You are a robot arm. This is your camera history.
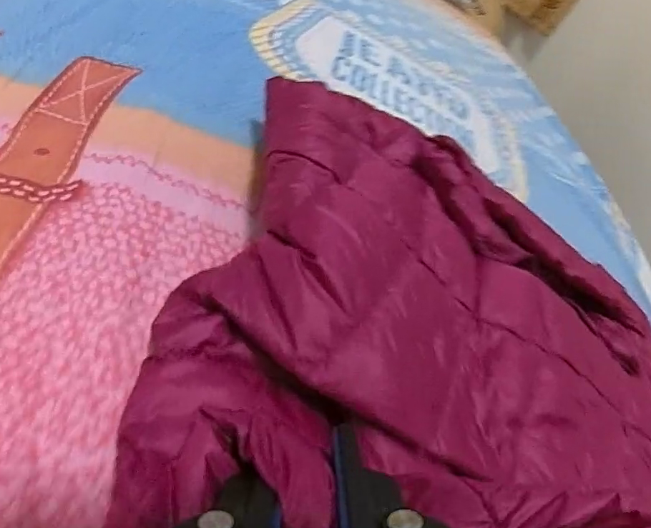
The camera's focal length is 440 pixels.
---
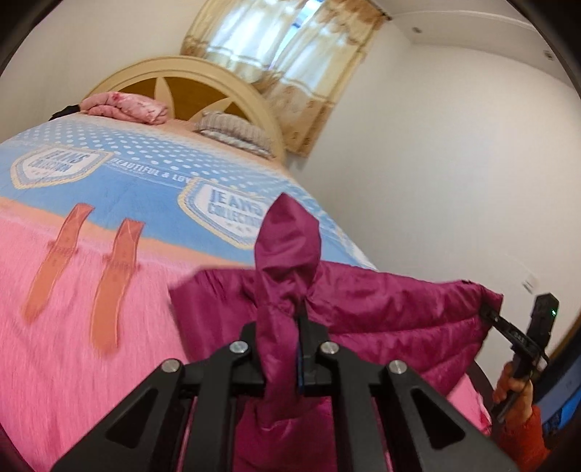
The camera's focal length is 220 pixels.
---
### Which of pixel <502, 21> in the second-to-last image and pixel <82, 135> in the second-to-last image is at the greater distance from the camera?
It's pixel <502, 21> in the second-to-last image.

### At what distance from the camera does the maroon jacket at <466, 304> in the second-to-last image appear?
Estimated at 200mm.

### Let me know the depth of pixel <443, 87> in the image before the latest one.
Around 484mm.

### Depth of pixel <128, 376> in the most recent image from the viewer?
Its depth is about 163mm.

